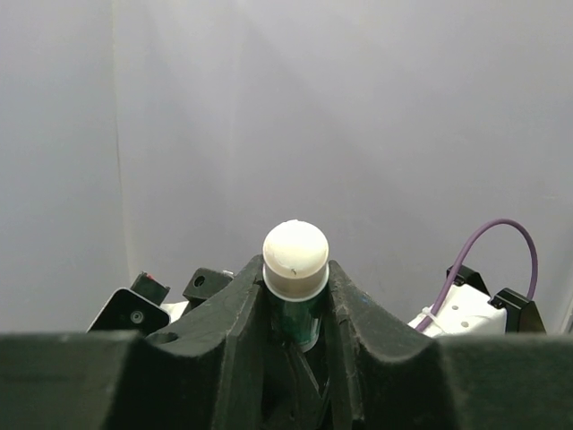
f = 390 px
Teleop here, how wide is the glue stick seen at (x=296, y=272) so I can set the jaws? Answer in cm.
1.7
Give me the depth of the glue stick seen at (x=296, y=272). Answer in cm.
10.7
